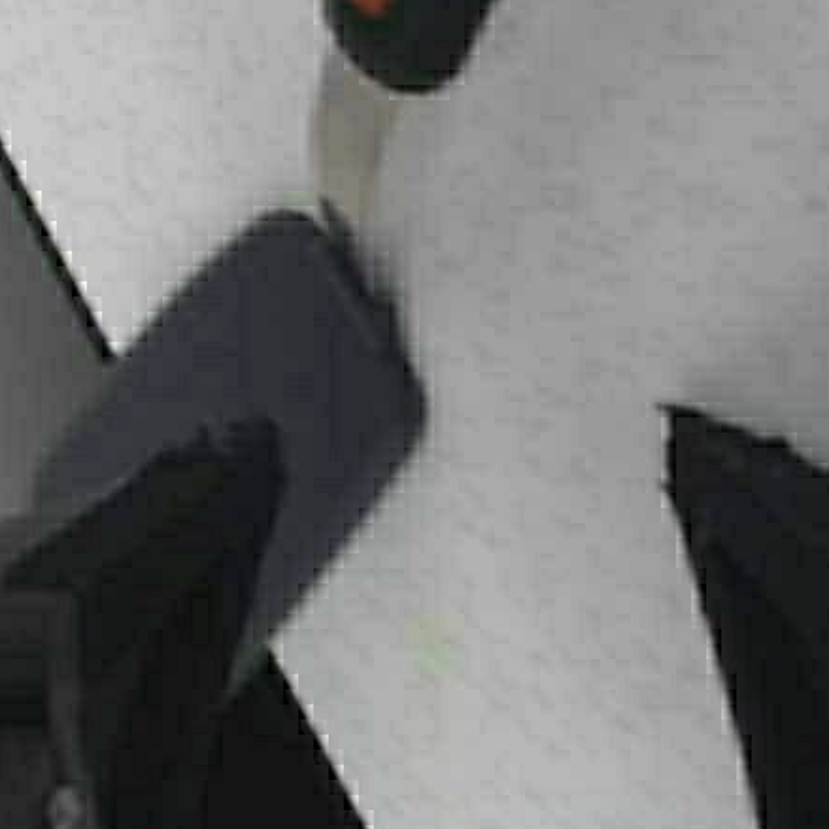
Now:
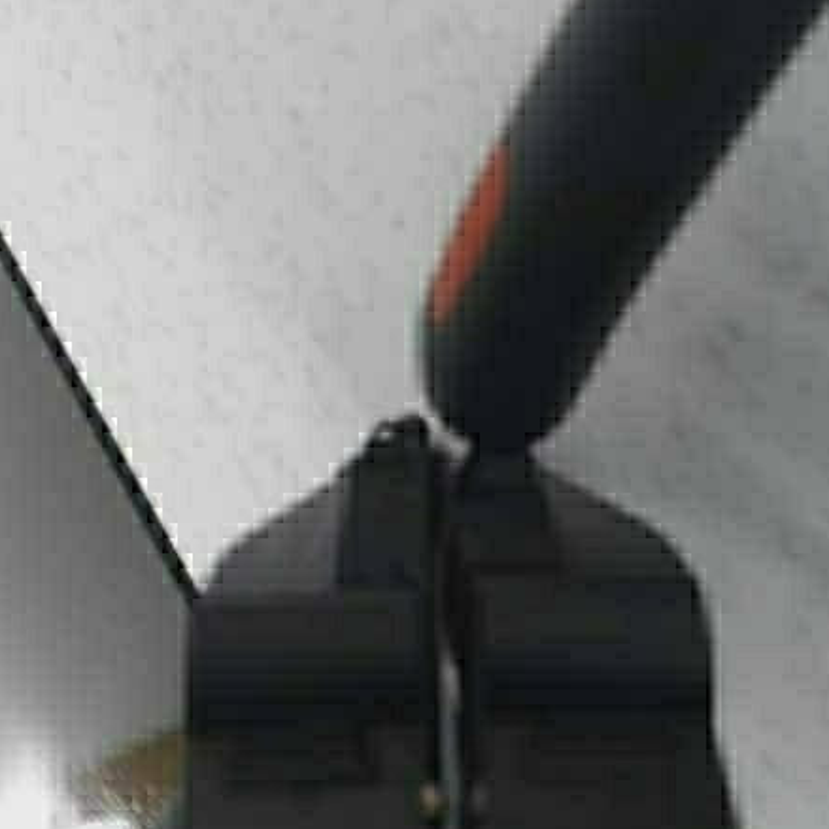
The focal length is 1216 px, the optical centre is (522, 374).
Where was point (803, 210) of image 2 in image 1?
out of view
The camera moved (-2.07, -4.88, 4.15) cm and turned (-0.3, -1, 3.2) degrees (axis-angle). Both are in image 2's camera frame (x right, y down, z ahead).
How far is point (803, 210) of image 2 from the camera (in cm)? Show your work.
Match in image 1: out of view, so can't triangulate
Depth by eye ≈ 11.7 cm
